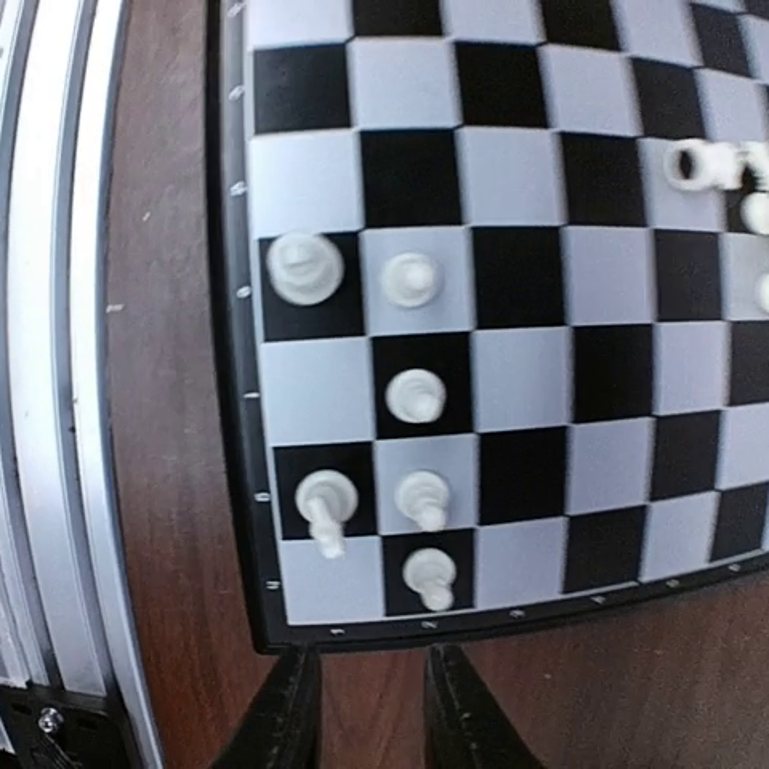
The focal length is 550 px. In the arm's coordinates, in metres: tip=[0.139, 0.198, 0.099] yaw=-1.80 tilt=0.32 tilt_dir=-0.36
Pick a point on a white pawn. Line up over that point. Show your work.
White pawn: pixel (428, 572)
Going straight down, the gripper lands at: (361, 530)
Gap right in the image ≈ 0.020 m
Gap up in the image ≈ -0.012 m
Image right, in the arm's axes = (cos(yaw), sin(yaw)) = (cos(-1.80), sin(-1.80)) = (-0.227, -0.974)
Image up, in the arm's axes = (-sin(yaw), cos(yaw)) = (0.974, -0.227)
Move = gap right * image right + gap up * image up = 0.020 * (-0.227, -0.974) + (-0.012) * (0.974, -0.227) = (-0.016, -0.017) m
New position = tip + move = (0.139, 0.198) + (-0.016, -0.017) = (0.123, 0.181) m
Distance to move = sqrt((-0.016)^2 + (-0.017)^2) = 0.023 m
Lined up before the move (within 0.02 m)? 0.023 >= 0.02, so no
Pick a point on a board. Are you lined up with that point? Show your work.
Board: pixel (624, 449)
Going straight down, the gripper lands at: (361, 530)
Gap right in the image ≈ 0.088 m
Gap up in the image ≈ 0.023 m
Image right, in the arm's axes = (cos(yaw), sin(yaw)) = (cos(-1.80), sin(-1.80)) = (-0.227, -0.974)
Image up, in the arm's axes = (-sin(yaw), cos(yaw)) = (0.974, -0.227)
Move = gap right * image right + gap up * image up = 0.088 * (-0.227, -0.974) + 0.023 * (0.974, -0.227) = (0.002, -0.091) m
New position = tip + move = (0.139, 0.198) + (0.002, -0.091) = (0.141, 0.107) m
Distance to move = sqrt(0.002^2 + (-0.091)^2) = 0.091 m
Lined up (within 0.02 m)? 0.091 >= 0.02, so no
